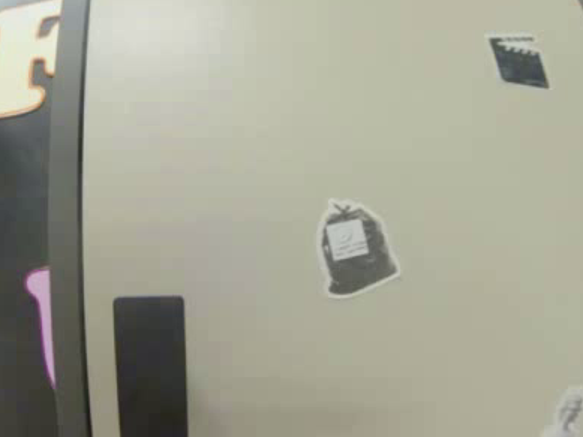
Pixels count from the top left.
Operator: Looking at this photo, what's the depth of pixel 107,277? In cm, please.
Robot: 22.3 centimeters.
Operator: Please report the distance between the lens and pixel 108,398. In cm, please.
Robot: 21.3 centimeters.
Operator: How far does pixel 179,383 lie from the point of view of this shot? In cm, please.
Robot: 22.0 centimeters.
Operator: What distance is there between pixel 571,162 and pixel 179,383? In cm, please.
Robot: 27.7 centimeters.
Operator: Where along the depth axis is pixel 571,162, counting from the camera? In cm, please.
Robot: 27.7 centimeters.
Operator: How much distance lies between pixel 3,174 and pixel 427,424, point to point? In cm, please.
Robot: 87.7 centimeters.
